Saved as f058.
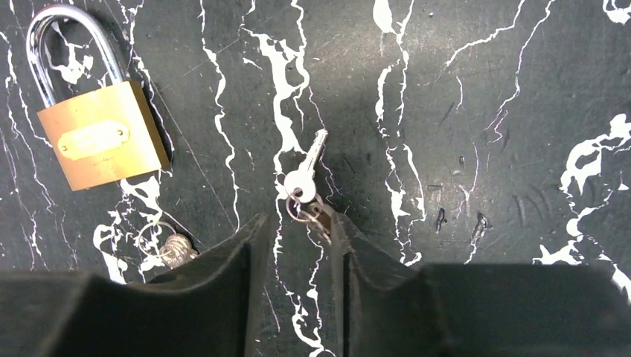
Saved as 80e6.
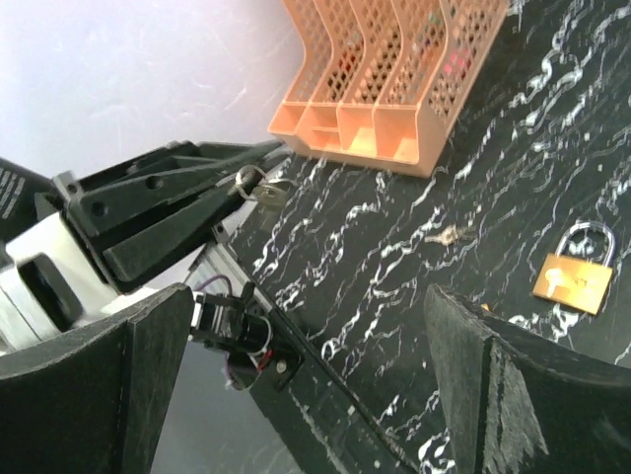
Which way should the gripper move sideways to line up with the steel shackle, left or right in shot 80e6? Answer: Right.
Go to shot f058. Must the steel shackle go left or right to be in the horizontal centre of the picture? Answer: Right.
